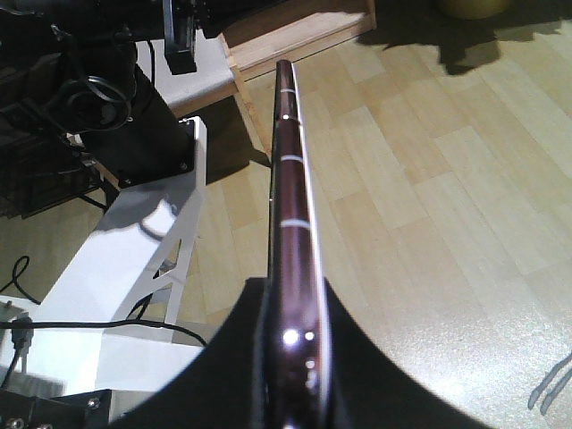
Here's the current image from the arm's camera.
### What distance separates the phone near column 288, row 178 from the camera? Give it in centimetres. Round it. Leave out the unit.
12

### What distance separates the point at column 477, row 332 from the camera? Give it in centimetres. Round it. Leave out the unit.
107

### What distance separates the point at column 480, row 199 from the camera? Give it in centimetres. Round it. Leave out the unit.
125

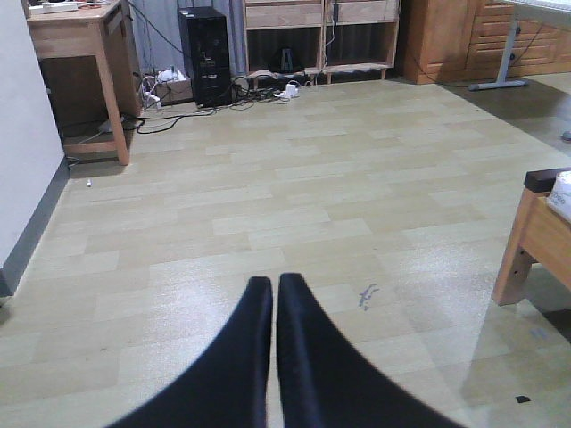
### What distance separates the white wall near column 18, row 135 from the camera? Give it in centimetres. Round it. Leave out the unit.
164

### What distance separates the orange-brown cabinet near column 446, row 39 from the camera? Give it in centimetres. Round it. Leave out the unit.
324

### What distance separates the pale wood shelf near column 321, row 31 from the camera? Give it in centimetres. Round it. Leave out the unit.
326

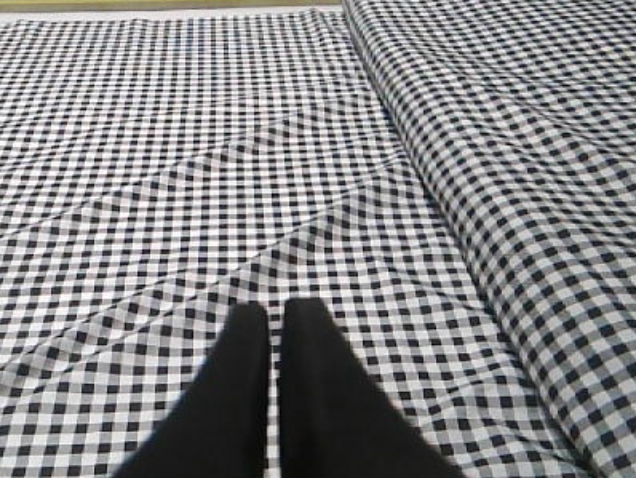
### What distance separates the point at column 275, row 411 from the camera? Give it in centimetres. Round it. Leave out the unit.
10

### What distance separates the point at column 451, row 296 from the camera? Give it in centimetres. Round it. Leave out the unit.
79

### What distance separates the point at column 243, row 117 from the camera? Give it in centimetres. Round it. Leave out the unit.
109

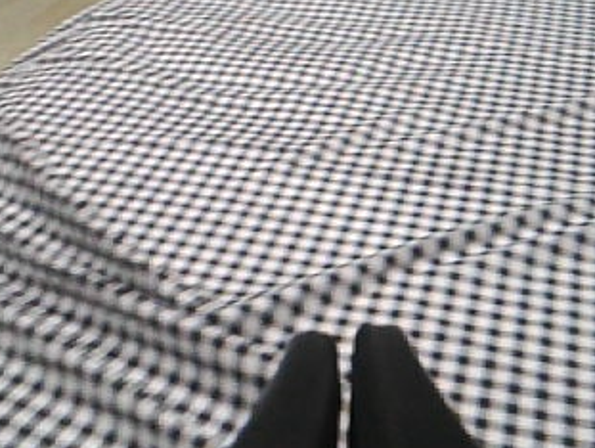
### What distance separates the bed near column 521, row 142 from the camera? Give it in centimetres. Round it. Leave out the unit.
101

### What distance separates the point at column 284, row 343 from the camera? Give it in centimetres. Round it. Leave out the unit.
77

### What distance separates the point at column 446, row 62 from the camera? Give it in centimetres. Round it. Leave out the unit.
120

